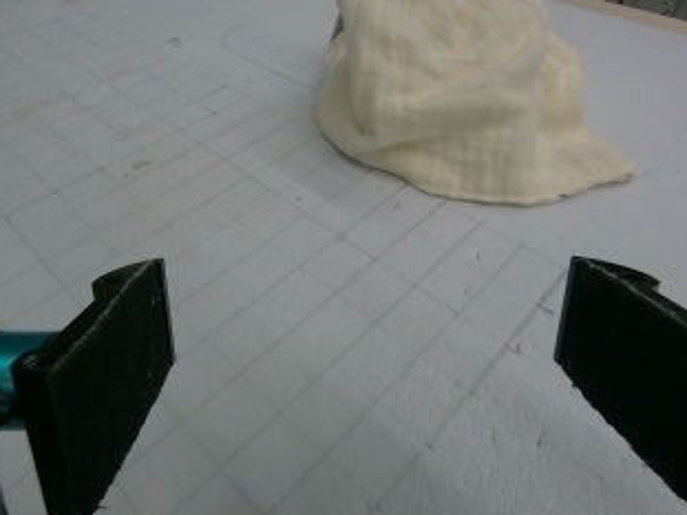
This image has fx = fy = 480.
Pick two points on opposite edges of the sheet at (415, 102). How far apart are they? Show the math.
Real span ≈ 13.6 cm
Opposite edges: (316, 102), (582, 102)
Span in the image = 582 - 316 = 266 px
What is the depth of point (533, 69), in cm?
21.7
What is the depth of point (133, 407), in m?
0.08
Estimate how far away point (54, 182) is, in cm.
23.0
